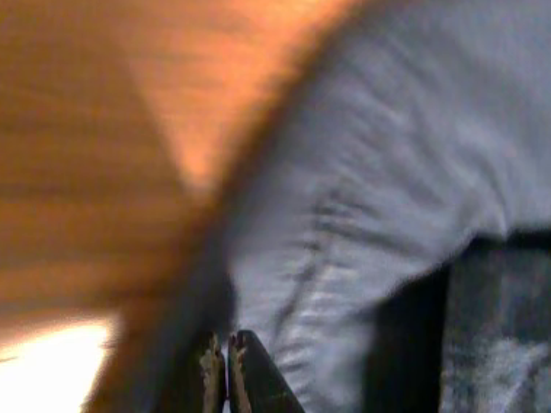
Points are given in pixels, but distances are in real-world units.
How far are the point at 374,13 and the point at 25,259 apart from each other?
3.61 inches

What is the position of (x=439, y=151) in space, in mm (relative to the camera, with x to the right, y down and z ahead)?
(46, -16, 138)

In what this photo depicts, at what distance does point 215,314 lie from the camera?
10.6 cm

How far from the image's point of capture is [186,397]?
66 mm

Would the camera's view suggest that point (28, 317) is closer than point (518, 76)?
Yes

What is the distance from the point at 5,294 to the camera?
3.14 inches

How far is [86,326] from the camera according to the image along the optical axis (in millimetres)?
90

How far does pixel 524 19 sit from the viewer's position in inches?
5.56

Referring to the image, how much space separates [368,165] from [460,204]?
0.141 ft

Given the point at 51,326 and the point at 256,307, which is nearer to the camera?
the point at 51,326

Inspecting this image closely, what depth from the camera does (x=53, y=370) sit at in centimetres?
8.9

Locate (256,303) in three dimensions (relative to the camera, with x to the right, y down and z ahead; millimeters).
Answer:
(-5, 22, 111)

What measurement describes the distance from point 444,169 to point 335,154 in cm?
4.3

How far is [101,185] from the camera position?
8.3cm

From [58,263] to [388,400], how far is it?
11.6 cm

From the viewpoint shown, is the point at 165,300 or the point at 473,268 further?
the point at 473,268

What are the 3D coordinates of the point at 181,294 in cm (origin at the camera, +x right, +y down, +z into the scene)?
(-2.0, 1.9, 10.0)

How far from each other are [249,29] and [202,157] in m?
0.027

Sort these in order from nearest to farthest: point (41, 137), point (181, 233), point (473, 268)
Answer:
point (41, 137) < point (181, 233) < point (473, 268)

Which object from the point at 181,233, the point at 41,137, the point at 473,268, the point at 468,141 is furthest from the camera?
the point at 473,268

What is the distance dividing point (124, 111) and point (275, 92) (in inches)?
1.33

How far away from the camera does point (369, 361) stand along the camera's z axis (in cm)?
14.5

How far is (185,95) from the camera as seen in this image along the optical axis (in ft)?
0.287
